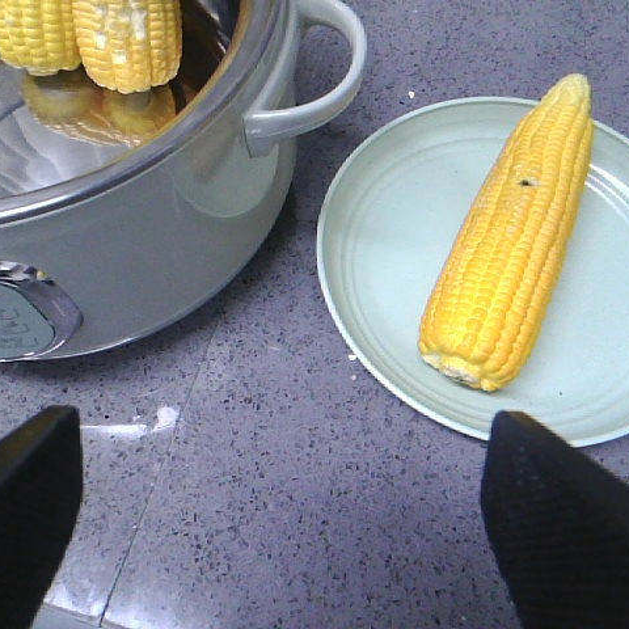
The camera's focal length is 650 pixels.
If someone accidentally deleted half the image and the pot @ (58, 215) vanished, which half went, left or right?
Left
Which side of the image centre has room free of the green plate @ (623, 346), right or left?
Left
